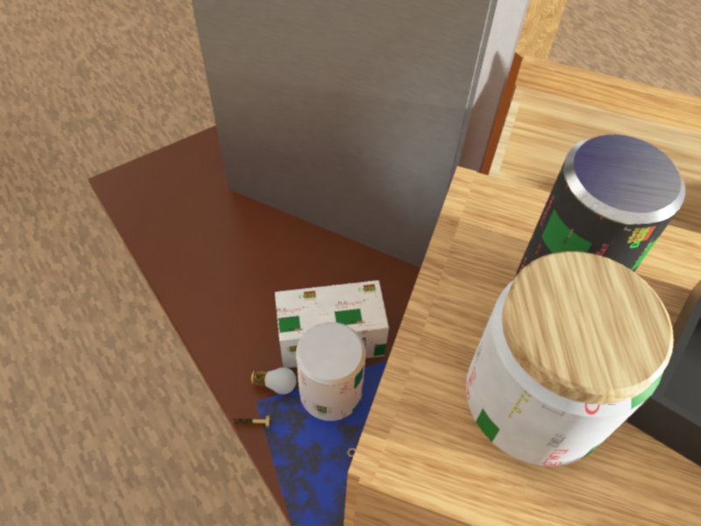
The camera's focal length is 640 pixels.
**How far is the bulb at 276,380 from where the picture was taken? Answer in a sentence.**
The range from the camera to the bulb at 276,380 is 29.4 inches.

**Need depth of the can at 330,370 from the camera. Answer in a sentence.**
The distance between the lens and the can at 330,370 is 26.3 inches.

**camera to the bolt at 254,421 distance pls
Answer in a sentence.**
The camera is separated from the bolt at 254,421 by 29.0 inches.

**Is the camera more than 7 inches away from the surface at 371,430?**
Yes.

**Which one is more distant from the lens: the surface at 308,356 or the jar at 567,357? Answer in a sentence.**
When the surface at 308,356 and the jar at 567,357 are compared by camera distance, the farther is the surface at 308,356.

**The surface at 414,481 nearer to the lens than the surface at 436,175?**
Yes.

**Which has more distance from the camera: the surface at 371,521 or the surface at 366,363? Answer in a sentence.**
Of the surface at 366,363 and the surface at 371,521, the camera is farther from the surface at 366,363.

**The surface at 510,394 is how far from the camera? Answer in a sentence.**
The surface at 510,394 lies at roughly 13.2 inches from the camera.

